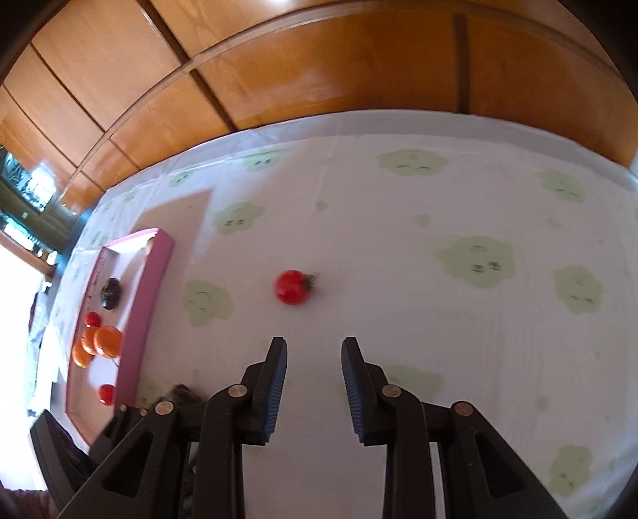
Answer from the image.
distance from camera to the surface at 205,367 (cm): 18.5
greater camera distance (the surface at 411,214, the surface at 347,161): surface at 347,161
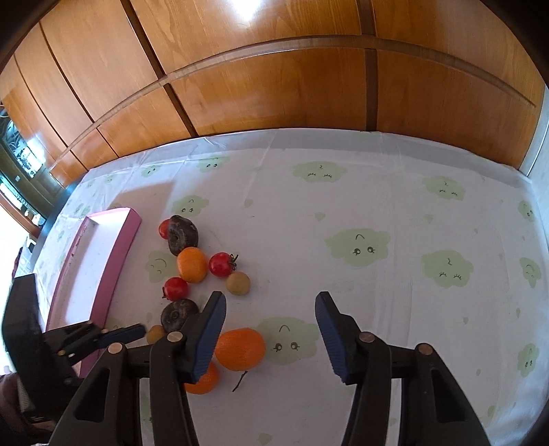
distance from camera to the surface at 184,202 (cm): 29.8
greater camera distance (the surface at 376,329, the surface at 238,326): surface at 238,326
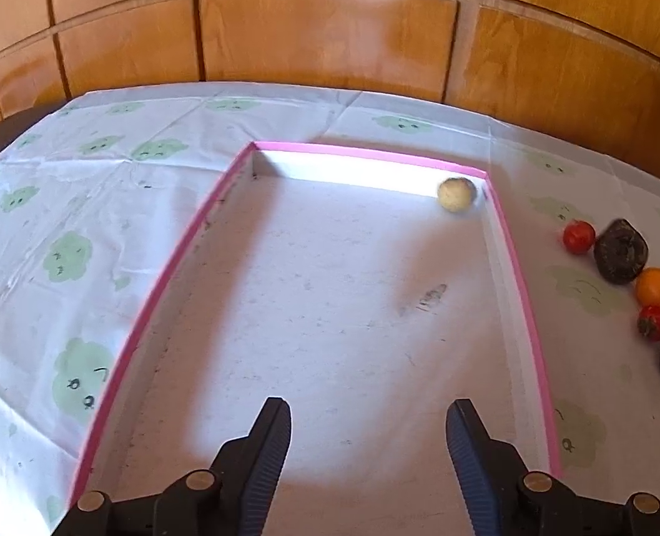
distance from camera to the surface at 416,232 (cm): 25.6
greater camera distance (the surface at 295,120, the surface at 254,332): surface at 295,120
